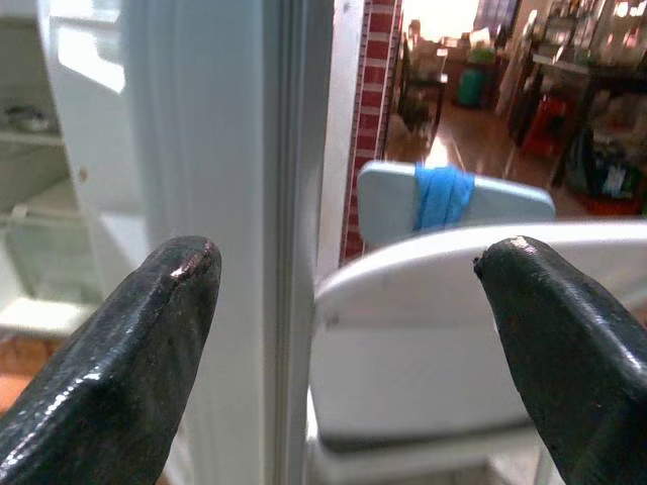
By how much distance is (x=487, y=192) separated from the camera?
73.8 centimetres

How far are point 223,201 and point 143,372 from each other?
0.221 meters

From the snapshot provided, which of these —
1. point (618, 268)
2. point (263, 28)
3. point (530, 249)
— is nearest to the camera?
point (530, 249)

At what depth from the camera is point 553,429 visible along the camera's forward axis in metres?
0.074

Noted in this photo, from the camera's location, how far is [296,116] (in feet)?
0.795

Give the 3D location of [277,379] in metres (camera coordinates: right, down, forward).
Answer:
(-0.041, 0.121, 0.352)

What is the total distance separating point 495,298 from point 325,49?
0.198m

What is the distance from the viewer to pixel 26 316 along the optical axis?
93.4 centimetres

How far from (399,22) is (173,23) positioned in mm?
745

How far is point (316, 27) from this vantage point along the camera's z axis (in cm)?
22.8

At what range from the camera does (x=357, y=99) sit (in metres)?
0.909

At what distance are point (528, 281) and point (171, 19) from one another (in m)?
0.221

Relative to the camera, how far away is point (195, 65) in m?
0.230

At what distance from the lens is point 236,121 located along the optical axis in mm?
250

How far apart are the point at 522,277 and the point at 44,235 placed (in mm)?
1028

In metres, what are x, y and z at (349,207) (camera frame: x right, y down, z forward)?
(0.061, -0.082, 1.016)

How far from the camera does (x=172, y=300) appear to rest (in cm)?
7.0

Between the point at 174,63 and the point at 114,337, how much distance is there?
0.678 ft

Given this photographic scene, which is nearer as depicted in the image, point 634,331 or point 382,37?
point 634,331

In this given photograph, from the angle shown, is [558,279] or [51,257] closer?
[558,279]

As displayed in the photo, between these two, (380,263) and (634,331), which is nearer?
(634,331)

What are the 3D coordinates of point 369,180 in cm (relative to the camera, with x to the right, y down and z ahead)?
(8.9, -11.9, 80.8)

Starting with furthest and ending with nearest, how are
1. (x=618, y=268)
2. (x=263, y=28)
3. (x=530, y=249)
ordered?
(x=618, y=268), (x=263, y=28), (x=530, y=249)
